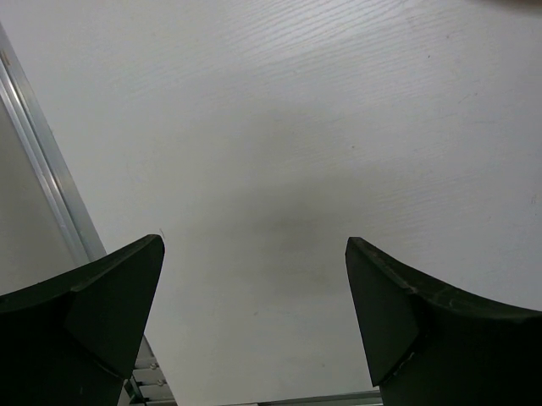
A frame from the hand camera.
Query: what is the distance from camera to point (80, 228) minus the distance to point (406, 230)
Use cm.
Result: 7.8 cm.
Query: depth from camera for point (262, 220)
Use cm.
Result: 35.0 cm.
Query: Between point (209, 216) and point (47, 267), which is further from where the shot was taken?
Result: Point (47, 267).
Query: I want to know how far point (192, 181) is from the camera. Use cm.
Result: 34.8 cm.
Query: How far away does point (317, 290) sit from the point where this was shot? Use cm.
Result: 36.6 cm.
